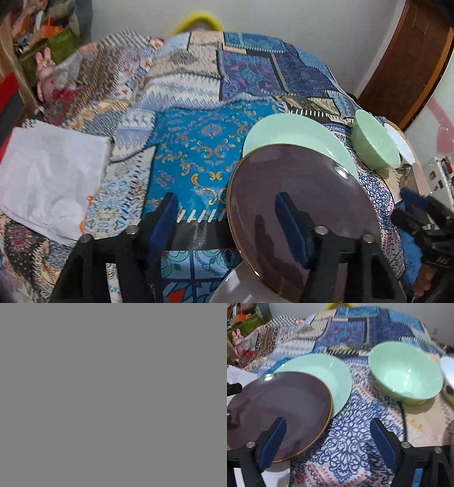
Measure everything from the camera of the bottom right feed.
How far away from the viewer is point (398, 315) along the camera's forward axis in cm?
52.4

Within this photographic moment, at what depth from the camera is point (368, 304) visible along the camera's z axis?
1.11 m

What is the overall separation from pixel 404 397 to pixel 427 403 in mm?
75

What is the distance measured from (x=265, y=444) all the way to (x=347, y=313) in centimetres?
72.8

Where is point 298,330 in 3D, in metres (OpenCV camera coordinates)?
(-0.224, -0.359, 0.594)

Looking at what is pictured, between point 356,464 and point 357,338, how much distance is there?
477 mm

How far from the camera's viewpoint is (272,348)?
0.71 metres

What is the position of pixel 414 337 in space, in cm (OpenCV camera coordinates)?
(29.8, -21.6, 38.8)

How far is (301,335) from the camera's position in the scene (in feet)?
1.67

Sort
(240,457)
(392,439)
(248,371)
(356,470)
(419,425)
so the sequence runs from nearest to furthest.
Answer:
1. (240,457)
2. (392,439)
3. (356,470)
4. (419,425)
5. (248,371)

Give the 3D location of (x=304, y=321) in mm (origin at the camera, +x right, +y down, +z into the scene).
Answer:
(-224, -479, 689)

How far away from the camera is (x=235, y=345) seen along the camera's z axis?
64.0 centimetres

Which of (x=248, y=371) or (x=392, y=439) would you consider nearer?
(x=392, y=439)

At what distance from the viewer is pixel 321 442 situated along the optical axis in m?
0.16

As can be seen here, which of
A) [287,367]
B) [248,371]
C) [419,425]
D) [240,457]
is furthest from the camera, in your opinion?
[248,371]

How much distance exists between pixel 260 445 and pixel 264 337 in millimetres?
920

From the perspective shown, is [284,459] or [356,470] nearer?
[284,459]

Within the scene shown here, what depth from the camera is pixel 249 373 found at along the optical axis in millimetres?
475

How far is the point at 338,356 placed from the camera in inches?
11.12

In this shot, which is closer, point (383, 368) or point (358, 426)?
point (358, 426)

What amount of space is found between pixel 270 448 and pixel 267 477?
0.12 meters

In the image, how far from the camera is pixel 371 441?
15.7 cm

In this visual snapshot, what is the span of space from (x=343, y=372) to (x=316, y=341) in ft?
1.01
